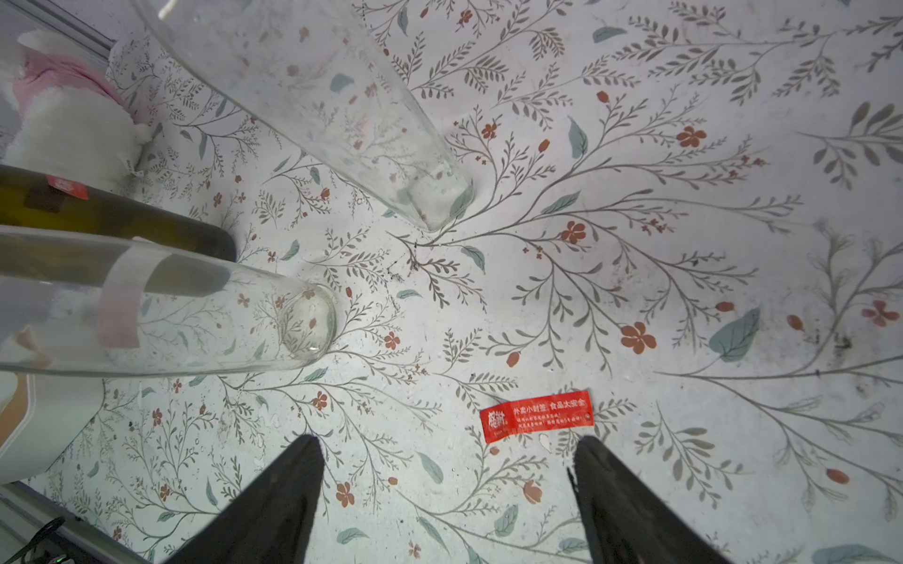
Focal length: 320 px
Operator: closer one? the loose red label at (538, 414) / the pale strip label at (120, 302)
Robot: the pale strip label
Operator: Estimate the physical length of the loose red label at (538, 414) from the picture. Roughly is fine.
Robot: 73 mm
